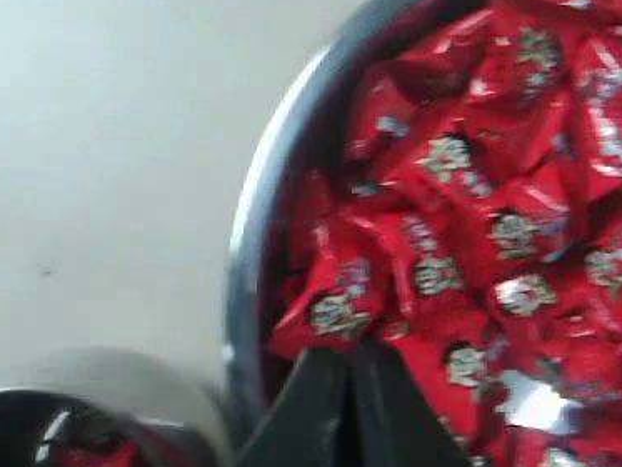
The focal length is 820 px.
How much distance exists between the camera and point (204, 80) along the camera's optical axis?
262 millimetres

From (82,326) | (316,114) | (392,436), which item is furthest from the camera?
(82,326)

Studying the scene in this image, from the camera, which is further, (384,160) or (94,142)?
(94,142)

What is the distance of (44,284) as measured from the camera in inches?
10.28

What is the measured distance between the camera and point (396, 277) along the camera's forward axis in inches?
9.13

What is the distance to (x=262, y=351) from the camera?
0.723ft

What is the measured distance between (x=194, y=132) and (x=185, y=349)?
68 mm

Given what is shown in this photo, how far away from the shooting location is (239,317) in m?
0.219

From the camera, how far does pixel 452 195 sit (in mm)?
234

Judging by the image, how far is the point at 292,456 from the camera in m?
0.087

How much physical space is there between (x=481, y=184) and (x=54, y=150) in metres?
0.133

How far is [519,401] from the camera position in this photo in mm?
244

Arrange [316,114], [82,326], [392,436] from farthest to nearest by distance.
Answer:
1. [82,326]
2. [316,114]
3. [392,436]

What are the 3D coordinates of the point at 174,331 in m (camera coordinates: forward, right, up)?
(0.258, -0.042, -0.030)

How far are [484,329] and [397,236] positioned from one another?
37 mm

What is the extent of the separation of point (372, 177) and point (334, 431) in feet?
0.495

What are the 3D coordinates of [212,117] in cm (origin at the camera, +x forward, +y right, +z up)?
(26.1, -3.1, 3.7)

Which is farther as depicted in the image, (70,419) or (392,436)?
(70,419)

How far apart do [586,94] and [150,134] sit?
0.134 meters

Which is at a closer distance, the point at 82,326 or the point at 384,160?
the point at 384,160

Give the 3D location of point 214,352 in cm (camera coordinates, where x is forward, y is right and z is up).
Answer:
(25.7, -3.0, -3.6)

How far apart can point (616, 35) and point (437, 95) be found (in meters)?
0.054

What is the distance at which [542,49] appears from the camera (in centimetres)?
22.8
